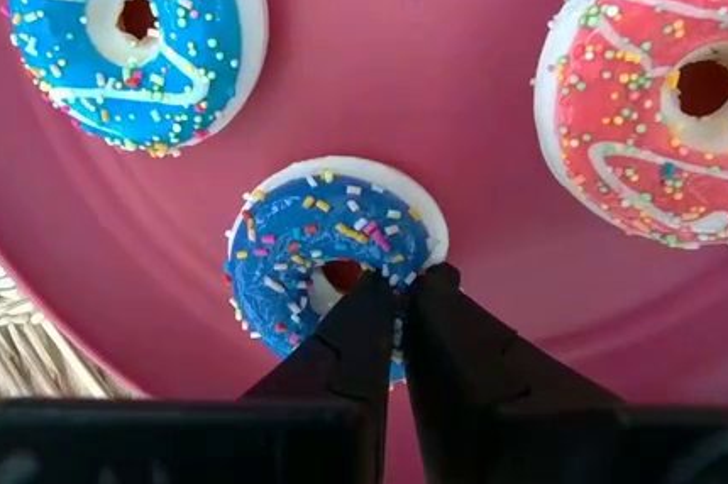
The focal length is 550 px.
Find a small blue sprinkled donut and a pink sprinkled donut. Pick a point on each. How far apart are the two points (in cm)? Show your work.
Small blue sprinkled donut: at (283, 254), depth: about 10.7 cm
Pink sprinkled donut: at (708, 90), depth: about 7.9 cm
Difference across the image: about 7.0 cm
Depth difference = 10.7 - 7.9 = 2.8 cm
Straight-line distance = sqrt(difference across the image^2 + depth difference^2) = sqrt(7.0^2 + 2.8^2) = 7.5 cm
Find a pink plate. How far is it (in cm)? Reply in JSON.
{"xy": [444, 75], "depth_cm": 9.6}
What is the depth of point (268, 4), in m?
0.100
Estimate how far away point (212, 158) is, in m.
0.116
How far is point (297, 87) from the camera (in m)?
0.104
